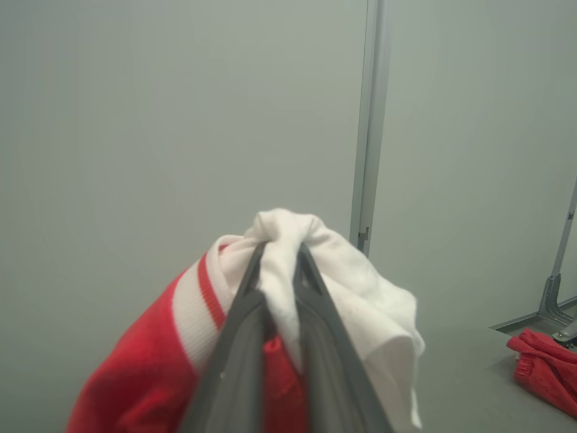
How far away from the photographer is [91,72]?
442 millimetres

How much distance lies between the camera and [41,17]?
40.2cm

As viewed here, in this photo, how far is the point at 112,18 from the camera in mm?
439

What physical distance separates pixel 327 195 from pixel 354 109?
19.4cm

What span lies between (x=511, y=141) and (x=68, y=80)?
1.065 m

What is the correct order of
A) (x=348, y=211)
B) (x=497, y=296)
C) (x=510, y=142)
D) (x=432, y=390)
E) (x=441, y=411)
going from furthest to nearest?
(x=497, y=296) → (x=510, y=142) → (x=348, y=211) → (x=432, y=390) → (x=441, y=411)

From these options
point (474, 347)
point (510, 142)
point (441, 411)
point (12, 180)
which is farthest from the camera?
point (510, 142)

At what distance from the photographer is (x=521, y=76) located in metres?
0.819

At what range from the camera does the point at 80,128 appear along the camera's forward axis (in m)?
0.451

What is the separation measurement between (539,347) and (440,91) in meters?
0.587

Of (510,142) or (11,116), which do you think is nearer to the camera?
(11,116)

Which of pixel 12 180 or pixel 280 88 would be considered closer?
pixel 12 180

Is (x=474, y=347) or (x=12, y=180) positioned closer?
(x=12, y=180)

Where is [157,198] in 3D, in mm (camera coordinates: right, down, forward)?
(-232, -31, 518)

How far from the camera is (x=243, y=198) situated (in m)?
0.585

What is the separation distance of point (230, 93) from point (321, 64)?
195 mm

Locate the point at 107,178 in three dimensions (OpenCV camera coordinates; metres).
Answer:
(-0.298, -0.063, 0.479)

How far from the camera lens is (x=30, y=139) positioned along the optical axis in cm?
42.5

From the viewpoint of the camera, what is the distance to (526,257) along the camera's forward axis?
1.028 m

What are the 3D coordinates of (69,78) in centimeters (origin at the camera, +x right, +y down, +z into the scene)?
(-32.7, -20.6, 43.2)

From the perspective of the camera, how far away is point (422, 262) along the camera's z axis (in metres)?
0.835

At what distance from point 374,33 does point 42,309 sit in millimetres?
812

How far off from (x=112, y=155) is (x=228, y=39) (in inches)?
10.91
